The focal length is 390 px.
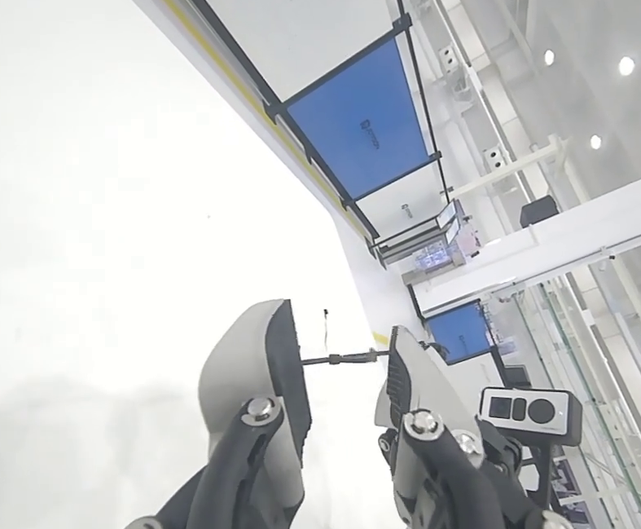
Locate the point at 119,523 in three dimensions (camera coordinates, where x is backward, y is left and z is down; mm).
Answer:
(-162, 96, 122)

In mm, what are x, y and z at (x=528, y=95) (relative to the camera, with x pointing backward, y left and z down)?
(-4791, -2560, -2051)

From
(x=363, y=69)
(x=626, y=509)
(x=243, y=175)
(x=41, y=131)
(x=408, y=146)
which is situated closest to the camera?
(x=41, y=131)

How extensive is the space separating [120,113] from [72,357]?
0.202 m

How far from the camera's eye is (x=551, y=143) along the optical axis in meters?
4.371

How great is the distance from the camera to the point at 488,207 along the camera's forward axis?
4772mm

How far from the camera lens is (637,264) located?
13.041 feet

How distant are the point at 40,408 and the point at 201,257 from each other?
17.8 cm

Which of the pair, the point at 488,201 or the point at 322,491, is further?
the point at 488,201

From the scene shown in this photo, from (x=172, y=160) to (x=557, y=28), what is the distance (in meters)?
5.146

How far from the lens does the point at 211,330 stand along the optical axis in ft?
0.964

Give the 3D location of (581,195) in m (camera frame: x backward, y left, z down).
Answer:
(-4.226, -2.980, -0.792)

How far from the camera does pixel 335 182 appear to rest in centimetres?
339.5

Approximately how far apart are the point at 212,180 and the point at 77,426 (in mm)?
279

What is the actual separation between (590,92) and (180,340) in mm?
4981

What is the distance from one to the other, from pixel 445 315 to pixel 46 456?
14.849 ft

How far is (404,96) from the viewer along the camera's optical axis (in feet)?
8.974

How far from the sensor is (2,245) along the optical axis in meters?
0.184

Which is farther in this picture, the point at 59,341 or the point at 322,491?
the point at 322,491

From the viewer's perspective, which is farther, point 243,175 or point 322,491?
point 243,175

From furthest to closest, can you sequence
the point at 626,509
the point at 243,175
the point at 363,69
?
the point at 626,509, the point at 363,69, the point at 243,175

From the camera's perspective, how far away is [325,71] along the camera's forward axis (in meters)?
2.447

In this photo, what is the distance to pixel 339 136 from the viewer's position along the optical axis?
2.948 metres
